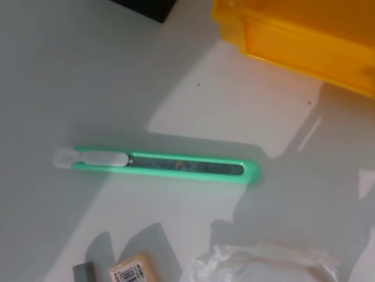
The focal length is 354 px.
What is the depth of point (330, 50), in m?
0.18
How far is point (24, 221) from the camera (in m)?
0.23
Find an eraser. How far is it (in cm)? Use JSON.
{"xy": [131, 271], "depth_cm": 20.4}
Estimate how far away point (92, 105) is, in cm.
24.2
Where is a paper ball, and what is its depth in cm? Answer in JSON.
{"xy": [263, 264], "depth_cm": 20.2}
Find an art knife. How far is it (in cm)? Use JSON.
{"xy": [158, 165], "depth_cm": 22.0}
